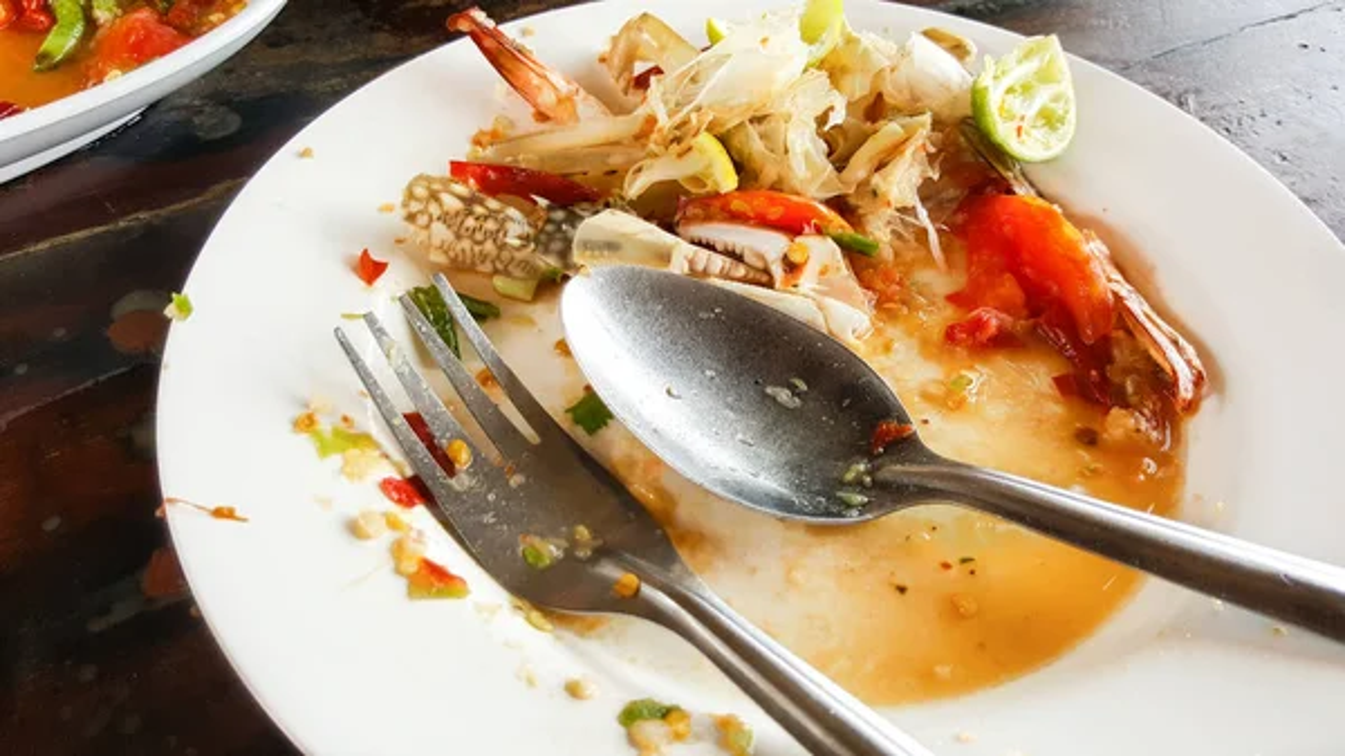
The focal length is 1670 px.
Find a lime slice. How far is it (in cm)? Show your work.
Location: (1027, 99)
Endpoints: (1025, 160), (1030, 39)
Size in the image = sqrt((1030 - 1025)**2 + (160 - 39)**2) = 121 px
Actual size ~ 2.6 cm
Depth = focal length * actual size / size in the image = 1670 * 2.6 / 121 = 35.9 cm
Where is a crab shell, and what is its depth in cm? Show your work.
Location: (796, 277)
Endpoints: (682, 223), (870, 312)
Size in the image = sqrt((870 - 682)**2 + (312 - 223)**2) = 208 px
Actual size ~ 4.2 cm
Depth = focal length * actual size / size in the image = 1670 * 4.2 / 208 = 33.7 cm
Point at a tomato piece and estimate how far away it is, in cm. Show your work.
Location: (765, 211)
Endpoints: (680, 203), (852, 229)
Size in the image = sqrt((852 - 680)**2 + (229 - 203)**2) = 174 px
Actual size ~ 3.6 cm
Depth = focal length * actual size / size in the image = 1670 * 3.6 / 174 = 34.6 cm
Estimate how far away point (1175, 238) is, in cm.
34.1
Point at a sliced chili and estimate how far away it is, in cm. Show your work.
Location: (521, 182)
Endpoints: (449, 169), (601, 196)
Size in the image = sqrt((601 - 449)**2 + (196 - 169)**2) = 154 px
Actual size ~ 3.2 cm
Depth = focal length * actual size / size in the image = 1670 * 3.2 / 154 = 34.7 cm
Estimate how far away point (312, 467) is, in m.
0.283
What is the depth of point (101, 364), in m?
0.320
